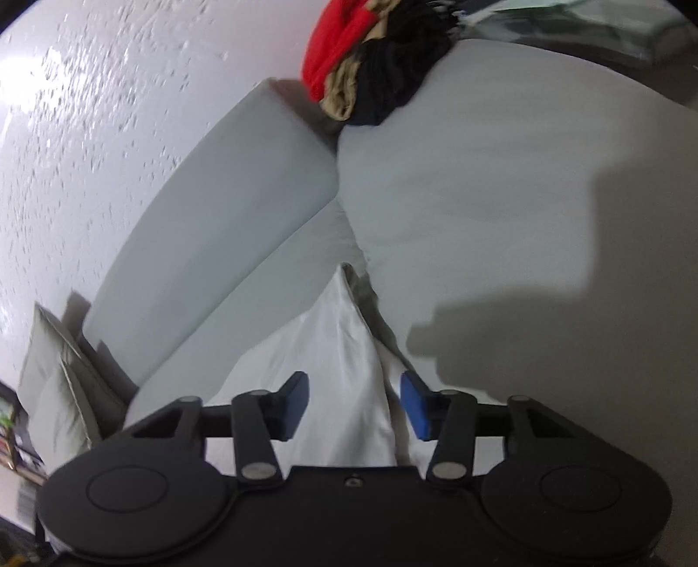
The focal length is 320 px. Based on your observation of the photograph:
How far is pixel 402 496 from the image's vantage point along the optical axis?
0.05 metres

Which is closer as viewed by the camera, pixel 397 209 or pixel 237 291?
pixel 397 209

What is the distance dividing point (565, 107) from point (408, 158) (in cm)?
15.0

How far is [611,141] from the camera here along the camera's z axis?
0.352ft

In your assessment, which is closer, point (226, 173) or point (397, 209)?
point (397, 209)

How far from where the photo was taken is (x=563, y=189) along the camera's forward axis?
0.13 m

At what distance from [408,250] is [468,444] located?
0.576ft

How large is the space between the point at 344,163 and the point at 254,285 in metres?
0.23

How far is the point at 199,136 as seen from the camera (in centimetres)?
54.5

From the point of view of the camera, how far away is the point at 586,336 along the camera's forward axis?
0.336 ft

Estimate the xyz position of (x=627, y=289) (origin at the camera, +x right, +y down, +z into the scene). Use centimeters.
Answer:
(10.3, -0.5, 9.1)

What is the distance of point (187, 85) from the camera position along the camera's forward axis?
471 mm

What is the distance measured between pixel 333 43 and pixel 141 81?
0.44 metres

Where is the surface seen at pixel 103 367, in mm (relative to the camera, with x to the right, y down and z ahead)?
(-742, 189, 725)

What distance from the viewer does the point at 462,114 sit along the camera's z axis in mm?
216

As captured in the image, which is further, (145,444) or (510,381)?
(510,381)

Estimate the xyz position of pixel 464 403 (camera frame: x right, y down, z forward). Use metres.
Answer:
(0.031, 0.029, 0.087)

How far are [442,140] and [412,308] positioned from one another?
13.8 cm

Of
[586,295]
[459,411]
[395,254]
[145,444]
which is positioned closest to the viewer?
[145,444]

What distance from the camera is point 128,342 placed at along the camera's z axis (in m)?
0.67

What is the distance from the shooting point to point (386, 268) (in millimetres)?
254

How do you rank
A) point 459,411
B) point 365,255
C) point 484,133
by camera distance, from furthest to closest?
point 365,255
point 484,133
point 459,411

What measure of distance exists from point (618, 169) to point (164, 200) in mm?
658
